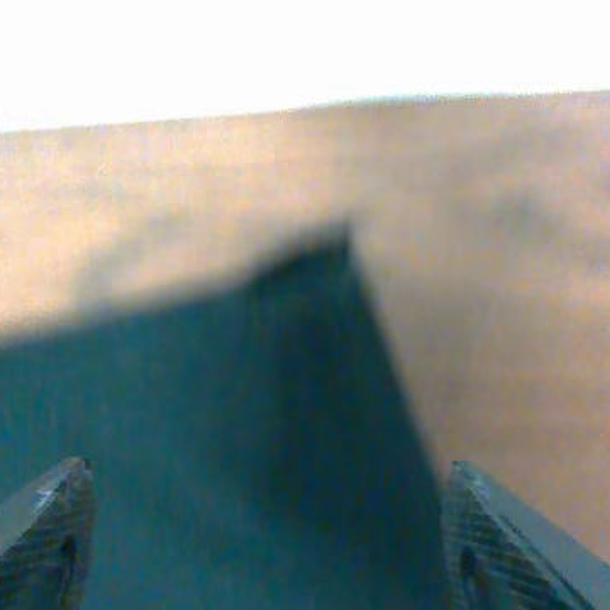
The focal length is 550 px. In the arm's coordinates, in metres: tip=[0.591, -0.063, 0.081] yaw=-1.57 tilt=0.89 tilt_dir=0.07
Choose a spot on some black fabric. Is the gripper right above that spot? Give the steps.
Black fabric: at (224, 397)
Spot straight below the gripper: (291, 536)
Gap right in the picture ~ -0.023 m
Gap up in the picture ~ 0.045 m
Picture right, in the arm's axes = (cos(yaw), sin(yaw)) = (cos(-1.57), sin(-1.57)) = (0.001, -1.000)
Picture up, in the arm's axes = (-sin(yaw), cos(yaw)) = (1.000, 0.001)
Move = gap right * picture right + gap up * picture up = -0.023 * (0.001, -1.000) + 0.045 * (1.000, 0.001) = (0.045, 0.023) m
Target = tip + move = (0.591, -0.063) + (0.045, 0.023) = (0.636, -0.040) m
Length of the move = sqrt(0.045**2 + 0.023**2) = 0.051 m
Lined up (within 0.02 m)? 0.051 >= 0.02, so no
